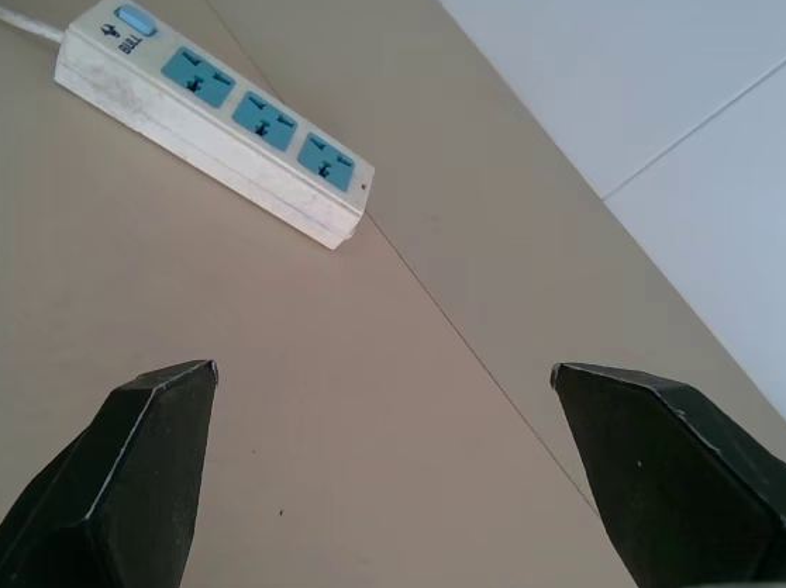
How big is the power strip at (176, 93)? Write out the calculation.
Physical size ≈ 17.7 cm
Endpoints: (70, 25), (362, 211)
Size in the image = √((362 − 70)² + (211 − 25)²) = 346 px
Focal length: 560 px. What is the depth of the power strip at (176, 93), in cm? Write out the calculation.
Distance from the camera = focal length × physical size / size in the image = 560 × 17.7 / 346 = 28.6 cm
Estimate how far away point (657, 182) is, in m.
0.599
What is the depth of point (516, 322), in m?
0.444
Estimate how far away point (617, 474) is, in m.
0.084
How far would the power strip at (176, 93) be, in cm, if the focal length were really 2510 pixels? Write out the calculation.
Distance from the camera = focal length × physical size / size in the image = 2510 × 17.7 / 346 = 128.4 cm
